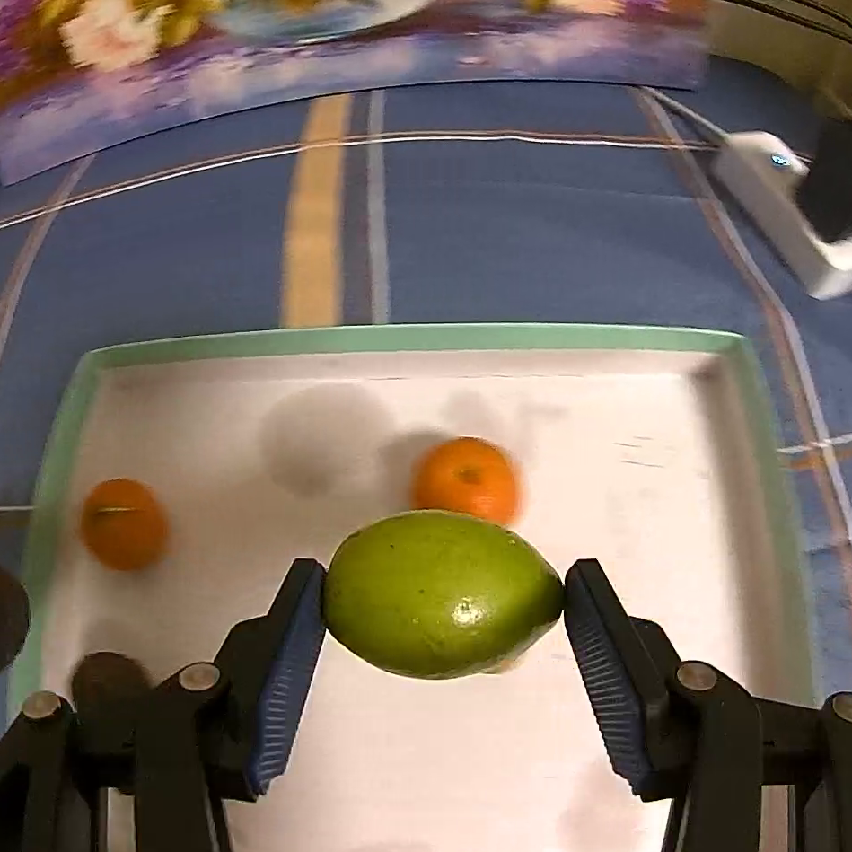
the green fruit @ (426, 592) real-world length - 4.8 cm
the green fruit @ (426, 592) span across - 3.4 cm
the orange @ (466, 476) z-depth - 17.9 cm
line length the green fruit @ (426, 592) to the white tray @ (441, 824) - 12.0 cm
